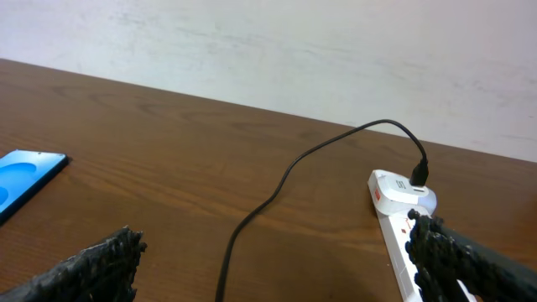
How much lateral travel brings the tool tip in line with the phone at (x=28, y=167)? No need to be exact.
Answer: 300mm left
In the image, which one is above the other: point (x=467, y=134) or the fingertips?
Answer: point (x=467, y=134)
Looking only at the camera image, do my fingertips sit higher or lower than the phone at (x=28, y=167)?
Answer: lower
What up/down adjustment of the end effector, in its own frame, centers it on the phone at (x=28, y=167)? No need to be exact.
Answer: 90mm down
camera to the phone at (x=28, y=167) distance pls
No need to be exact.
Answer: 340mm
